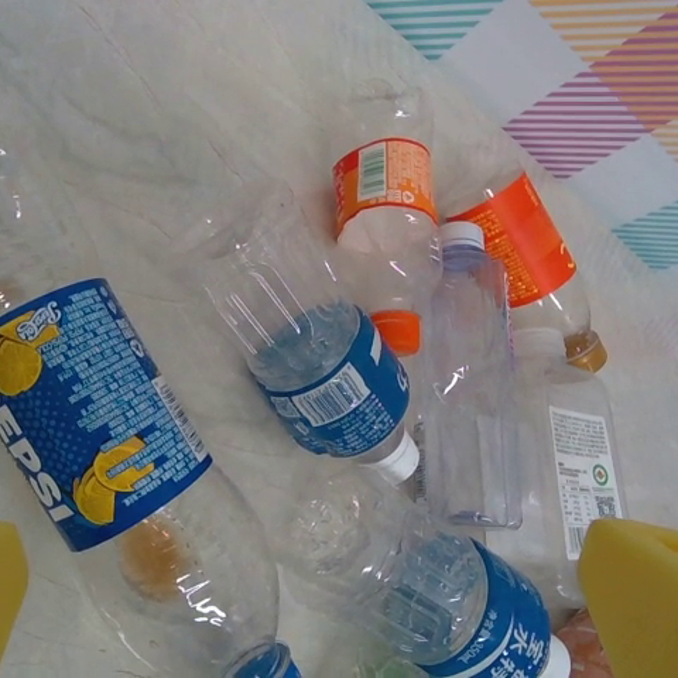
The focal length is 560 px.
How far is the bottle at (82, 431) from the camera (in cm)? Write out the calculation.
Real size ≈ 5.3 cm
Edges: (20, 469), (164, 382)
Size in pixels = sqrt((164 - 20)^2 + (469 - 382)^2) = 168 px
Distance from the camera = focal length * real size / size in pixels = 560 * 5.3 / 168 = 17.7 cm
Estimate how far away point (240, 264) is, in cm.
20.5
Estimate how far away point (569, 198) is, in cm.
51.8
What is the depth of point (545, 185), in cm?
49.8
